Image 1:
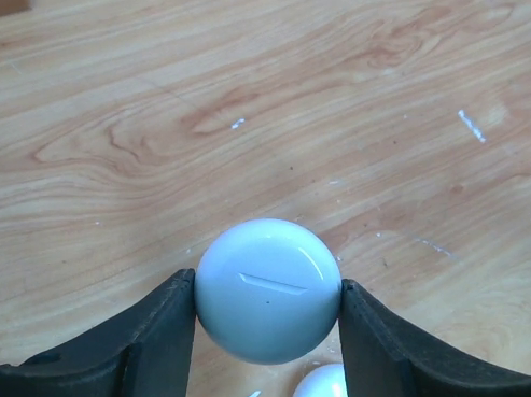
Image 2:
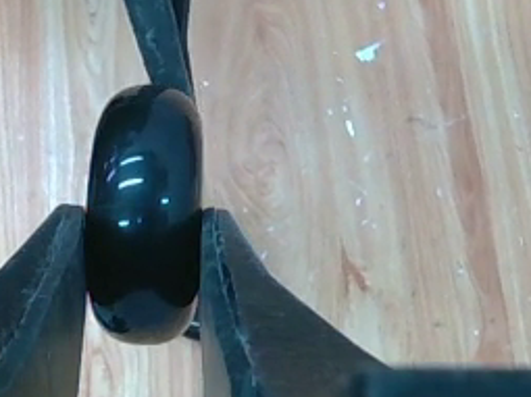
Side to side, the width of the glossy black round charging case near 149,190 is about 0.8 inches.
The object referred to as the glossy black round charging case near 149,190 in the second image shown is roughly 1.8 inches long.
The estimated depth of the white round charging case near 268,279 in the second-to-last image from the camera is 5.1 inches.
